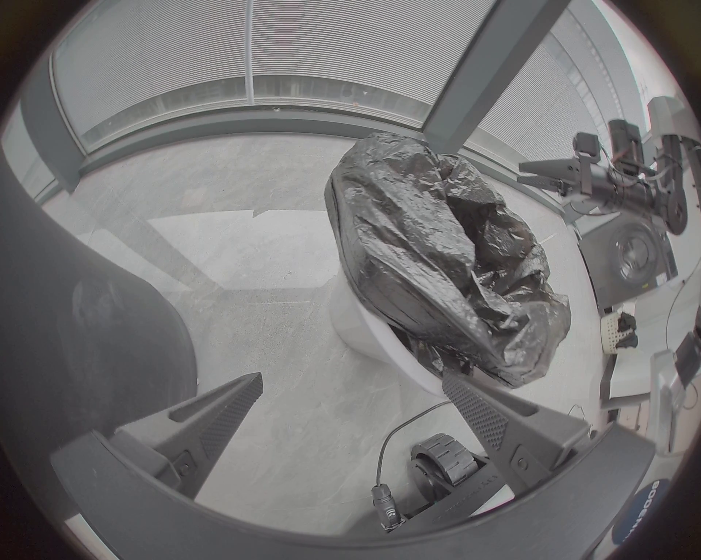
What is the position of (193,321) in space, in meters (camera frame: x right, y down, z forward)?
(-0.267, 0.068, 0.254)

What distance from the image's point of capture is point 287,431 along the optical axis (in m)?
0.231

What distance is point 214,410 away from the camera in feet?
0.163

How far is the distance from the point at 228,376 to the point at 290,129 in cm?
62.1

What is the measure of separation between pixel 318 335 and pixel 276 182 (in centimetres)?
34.2

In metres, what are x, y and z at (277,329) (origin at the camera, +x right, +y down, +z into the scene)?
(-0.121, 0.079, 0.286)

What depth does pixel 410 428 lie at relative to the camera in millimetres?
264

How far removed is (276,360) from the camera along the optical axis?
266mm

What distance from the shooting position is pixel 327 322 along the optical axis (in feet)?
1.011

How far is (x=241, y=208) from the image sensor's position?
33.9 cm

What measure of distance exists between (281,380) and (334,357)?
0.090 meters

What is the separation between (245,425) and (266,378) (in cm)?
8.4

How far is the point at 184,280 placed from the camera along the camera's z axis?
0.269 metres

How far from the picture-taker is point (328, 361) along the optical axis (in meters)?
0.283

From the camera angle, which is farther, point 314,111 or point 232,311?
point 314,111

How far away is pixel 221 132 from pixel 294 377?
0.677 metres

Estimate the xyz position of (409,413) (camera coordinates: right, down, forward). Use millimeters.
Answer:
(98, 228, 274)

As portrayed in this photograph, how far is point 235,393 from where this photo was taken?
64 mm

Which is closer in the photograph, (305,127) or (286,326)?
(286,326)

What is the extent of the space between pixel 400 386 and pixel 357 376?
7.7 cm

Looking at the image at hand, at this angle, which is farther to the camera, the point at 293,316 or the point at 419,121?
the point at 419,121
